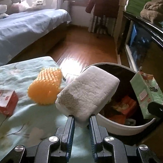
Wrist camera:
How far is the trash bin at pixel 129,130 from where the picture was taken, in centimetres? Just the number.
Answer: 16.7
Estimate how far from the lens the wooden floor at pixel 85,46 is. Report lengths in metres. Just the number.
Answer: 1.675
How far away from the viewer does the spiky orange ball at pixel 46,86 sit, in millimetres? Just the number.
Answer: 196
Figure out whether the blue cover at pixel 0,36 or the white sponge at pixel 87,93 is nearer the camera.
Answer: white sponge
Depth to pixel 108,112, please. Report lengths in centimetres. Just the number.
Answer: 28.7
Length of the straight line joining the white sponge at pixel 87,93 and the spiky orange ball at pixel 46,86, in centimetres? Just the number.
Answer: 9.7
